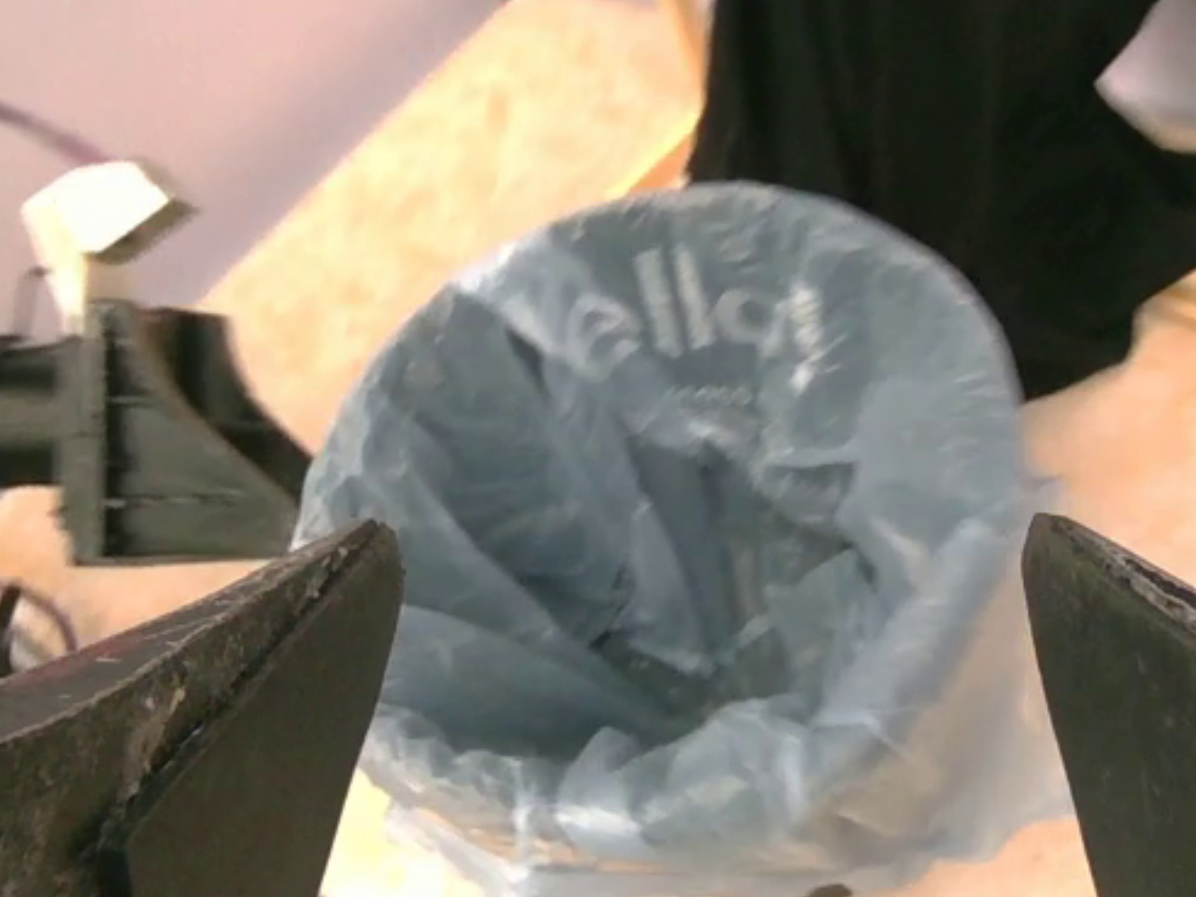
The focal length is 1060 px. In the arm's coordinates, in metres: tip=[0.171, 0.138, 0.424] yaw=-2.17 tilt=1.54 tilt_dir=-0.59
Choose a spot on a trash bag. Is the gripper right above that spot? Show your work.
Trash bag: pixel (679, 431)
Where the gripper would land: below the image
Error right in the image ≈ -0.069 m
Error up in the image ≈ 0.204 m
Image right, in the arm's axes = (cos(yaw), sin(yaw)) = (cos(-2.17), sin(-2.17)) = (-0.564, -0.826)
Image up, in the arm's axes = (-sin(yaw), cos(yaw)) = (0.826, -0.564)
Move = error right · image right + error up · image up = -0.069 · (-0.564, -0.826) + 0.204 · (0.826, -0.564) = (0.207, -0.058) m
New position = tip + move = (0.171, 0.138) + (0.207, -0.058) = (0.378, 0.080) m
Length of the move = √(0.207² + (-0.058)²) = 0.215 m
Lined up (within 0.02 m)? 0.215 ≥ 0.02, so no
